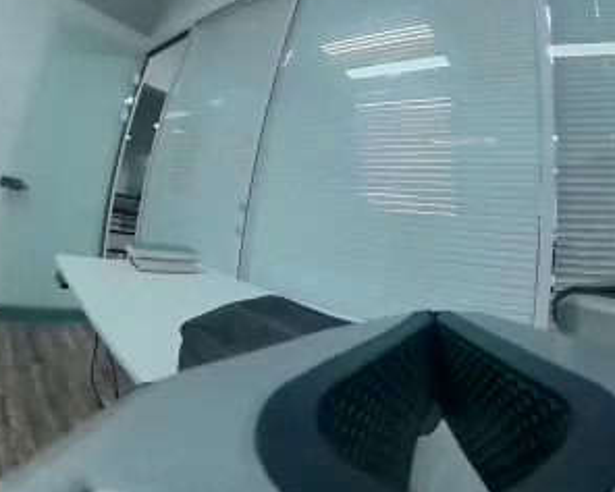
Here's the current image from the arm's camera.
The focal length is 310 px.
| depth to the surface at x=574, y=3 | 50 cm. |
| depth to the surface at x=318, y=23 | 121 cm. |
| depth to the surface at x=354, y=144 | 104 cm. |
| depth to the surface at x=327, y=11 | 119 cm. |
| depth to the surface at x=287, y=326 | 70 cm. |
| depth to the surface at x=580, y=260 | 57 cm. |
